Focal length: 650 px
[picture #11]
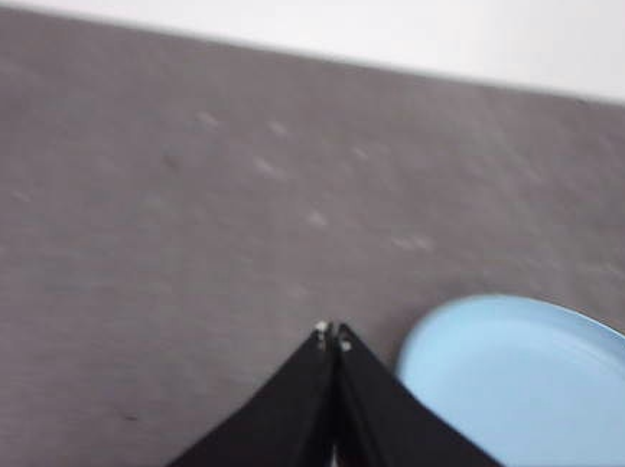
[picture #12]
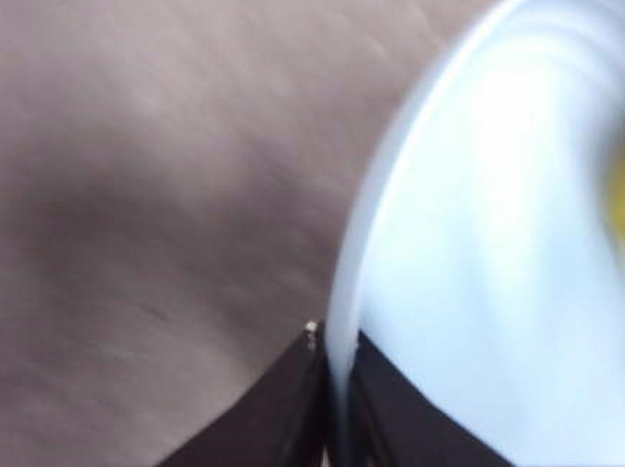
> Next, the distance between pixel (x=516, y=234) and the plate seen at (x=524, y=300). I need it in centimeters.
1.8 cm
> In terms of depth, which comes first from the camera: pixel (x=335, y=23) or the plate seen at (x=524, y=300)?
the plate seen at (x=524, y=300)
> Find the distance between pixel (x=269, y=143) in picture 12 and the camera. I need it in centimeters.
32.4 cm
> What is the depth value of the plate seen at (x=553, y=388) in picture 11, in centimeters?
41.8 cm
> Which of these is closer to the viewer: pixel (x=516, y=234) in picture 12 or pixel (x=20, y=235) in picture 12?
pixel (x=516, y=234) in picture 12
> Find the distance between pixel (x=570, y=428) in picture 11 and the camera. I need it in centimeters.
39.6 cm
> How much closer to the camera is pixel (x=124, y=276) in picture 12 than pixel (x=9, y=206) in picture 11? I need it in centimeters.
17.0 cm
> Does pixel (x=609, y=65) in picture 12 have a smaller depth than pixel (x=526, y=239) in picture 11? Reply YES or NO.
YES
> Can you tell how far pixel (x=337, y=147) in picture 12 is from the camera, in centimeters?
33.2 cm
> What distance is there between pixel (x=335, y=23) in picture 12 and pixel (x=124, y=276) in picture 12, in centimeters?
18.7 cm
